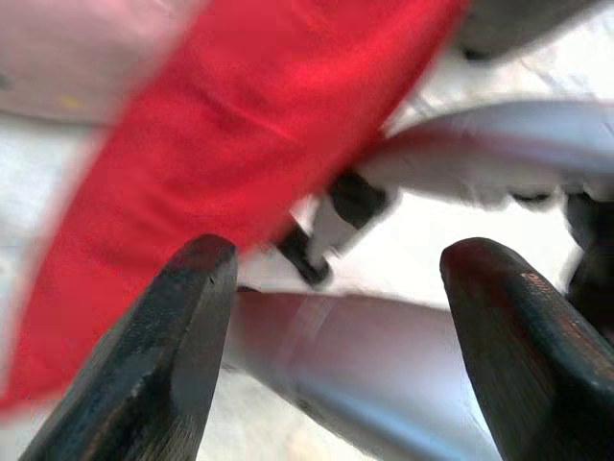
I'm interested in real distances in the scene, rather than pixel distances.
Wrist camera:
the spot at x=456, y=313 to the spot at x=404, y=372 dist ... 11.4 cm
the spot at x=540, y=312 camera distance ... 6.5 cm
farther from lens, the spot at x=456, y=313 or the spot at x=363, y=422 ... the spot at x=363, y=422
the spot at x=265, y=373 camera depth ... 27.0 cm
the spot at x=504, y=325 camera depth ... 7.0 cm
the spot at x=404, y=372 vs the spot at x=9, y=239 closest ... the spot at x=404, y=372
